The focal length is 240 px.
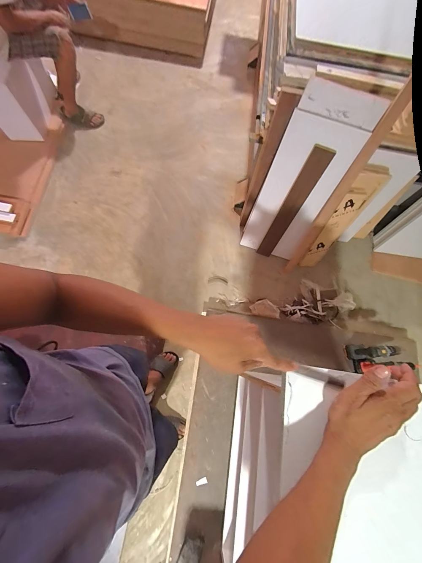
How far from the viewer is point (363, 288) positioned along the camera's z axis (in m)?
1.514

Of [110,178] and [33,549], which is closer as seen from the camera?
[33,549]

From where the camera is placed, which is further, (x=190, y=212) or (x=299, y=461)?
(x=190, y=212)

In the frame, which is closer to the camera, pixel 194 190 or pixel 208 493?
pixel 208 493

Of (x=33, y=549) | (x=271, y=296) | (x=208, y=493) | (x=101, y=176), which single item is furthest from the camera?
(x=101, y=176)

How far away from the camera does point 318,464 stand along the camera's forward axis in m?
0.299

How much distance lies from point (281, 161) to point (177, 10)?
1.817m

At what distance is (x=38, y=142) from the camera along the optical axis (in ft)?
5.407

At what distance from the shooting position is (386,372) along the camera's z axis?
30.6 centimetres

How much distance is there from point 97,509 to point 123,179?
1.772 metres

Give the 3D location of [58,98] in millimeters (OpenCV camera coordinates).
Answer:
(-1197, -1440, 1876)

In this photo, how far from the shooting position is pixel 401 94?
0.796m

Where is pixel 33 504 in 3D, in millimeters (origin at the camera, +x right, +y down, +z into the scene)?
(-140, 177, 189)

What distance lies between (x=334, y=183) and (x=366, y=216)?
1.793 ft

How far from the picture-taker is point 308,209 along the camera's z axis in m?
1.207

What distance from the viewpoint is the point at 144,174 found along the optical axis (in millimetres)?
1657

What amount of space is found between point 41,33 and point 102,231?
1.081 m

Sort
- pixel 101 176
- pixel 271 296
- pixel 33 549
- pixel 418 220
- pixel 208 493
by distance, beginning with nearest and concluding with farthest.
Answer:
1. pixel 33 549
2. pixel 208 493
3. pixel 271 296
4. pixel 101 176
5. pixel 418 220

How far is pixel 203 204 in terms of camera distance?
164.3 centimetres

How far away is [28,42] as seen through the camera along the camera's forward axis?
4.390 ft

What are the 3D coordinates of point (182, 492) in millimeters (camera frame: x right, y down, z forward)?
(-133, 989, 1117)

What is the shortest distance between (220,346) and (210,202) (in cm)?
147.7

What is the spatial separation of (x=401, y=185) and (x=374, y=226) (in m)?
0.389
